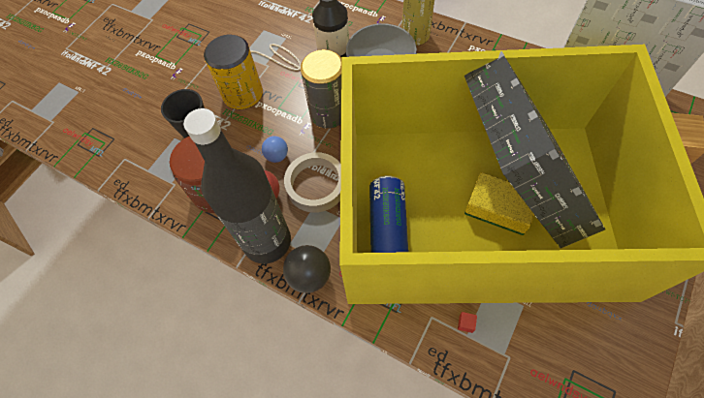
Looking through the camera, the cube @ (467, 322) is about 61.1cm away.
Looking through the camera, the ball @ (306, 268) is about 60.8cm away.
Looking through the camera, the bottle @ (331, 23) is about 77.7cm away.
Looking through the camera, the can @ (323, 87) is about 69.1cm away.
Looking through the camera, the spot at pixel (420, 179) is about 73.3cm away.
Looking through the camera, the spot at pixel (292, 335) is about 150.8cm away.
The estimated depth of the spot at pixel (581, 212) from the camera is 54.8cm.
